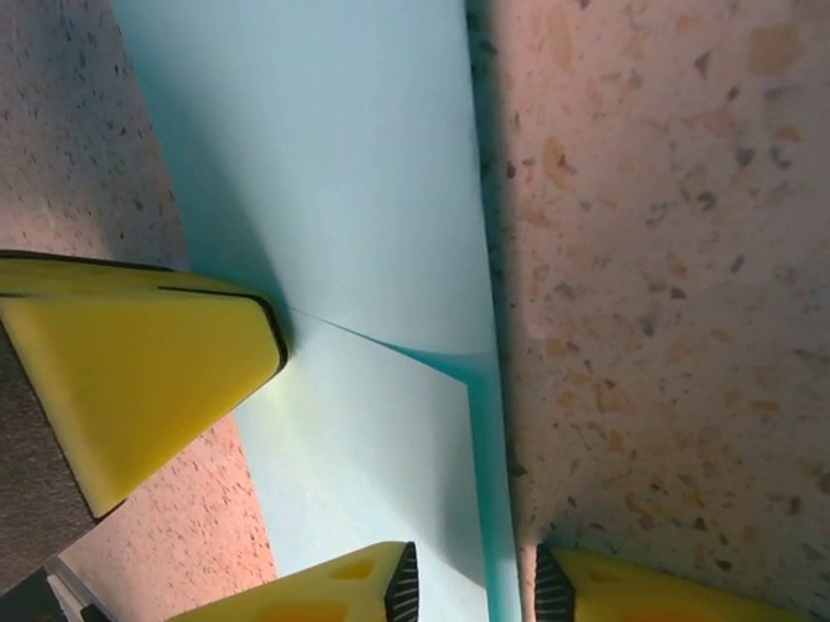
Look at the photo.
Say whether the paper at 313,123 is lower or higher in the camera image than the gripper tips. Higher.
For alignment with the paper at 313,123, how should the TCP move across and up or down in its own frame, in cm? 2.7 cm to the left; 6.5 cm up.
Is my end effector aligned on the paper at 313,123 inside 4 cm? Nope.
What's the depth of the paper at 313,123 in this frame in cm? 9.1 cm.
